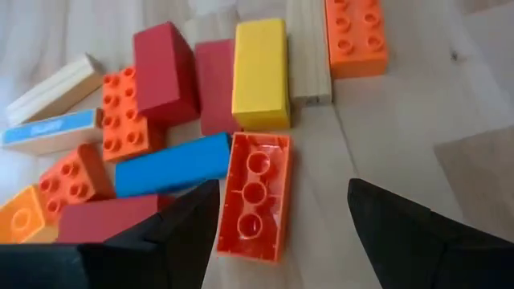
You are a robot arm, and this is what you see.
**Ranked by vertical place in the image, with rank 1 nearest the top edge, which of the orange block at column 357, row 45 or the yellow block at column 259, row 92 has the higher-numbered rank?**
the yellow block

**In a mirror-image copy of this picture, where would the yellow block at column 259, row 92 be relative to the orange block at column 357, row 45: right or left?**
right

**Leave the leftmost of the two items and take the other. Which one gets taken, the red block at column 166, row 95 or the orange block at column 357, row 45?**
the orange block

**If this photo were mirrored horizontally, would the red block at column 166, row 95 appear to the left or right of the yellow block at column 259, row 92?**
right

